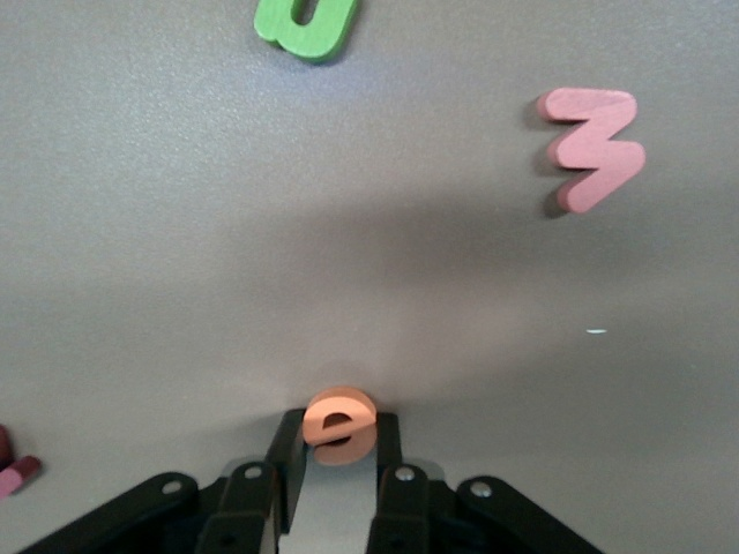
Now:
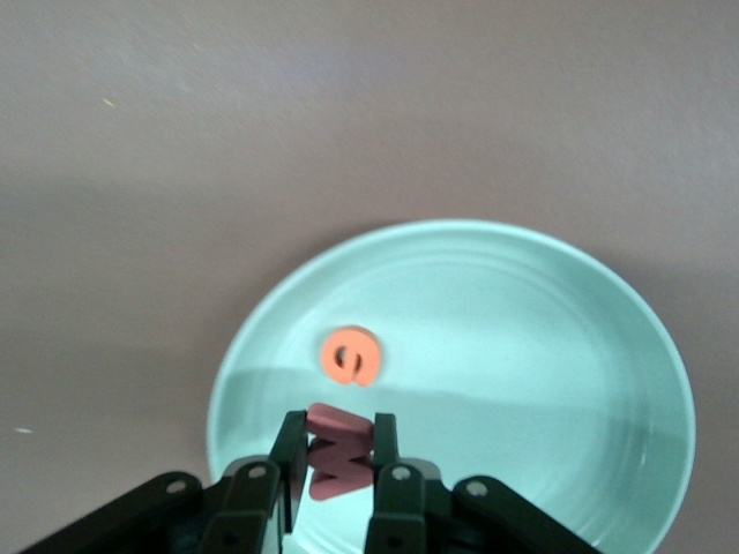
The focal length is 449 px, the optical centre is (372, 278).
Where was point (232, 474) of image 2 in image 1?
on the gripper
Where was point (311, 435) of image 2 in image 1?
moved
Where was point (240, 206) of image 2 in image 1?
out of view
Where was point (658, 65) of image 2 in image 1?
out of view
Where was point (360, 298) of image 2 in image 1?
out of view
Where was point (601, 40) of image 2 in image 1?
out of view
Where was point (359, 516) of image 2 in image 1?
out of view
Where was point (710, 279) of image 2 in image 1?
out of view
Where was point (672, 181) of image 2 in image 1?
out of view
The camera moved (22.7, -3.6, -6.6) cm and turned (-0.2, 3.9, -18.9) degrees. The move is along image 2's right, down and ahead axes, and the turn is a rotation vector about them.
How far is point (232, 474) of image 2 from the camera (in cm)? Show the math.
Match in image 1: it moves with the camera, so can't triangulate
Estimated depth ≈ 12.0 cm
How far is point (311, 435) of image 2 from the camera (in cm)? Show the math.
Match in image 1: it moved, so can't triangulate
Estimated depth ≈ 15.5 cm
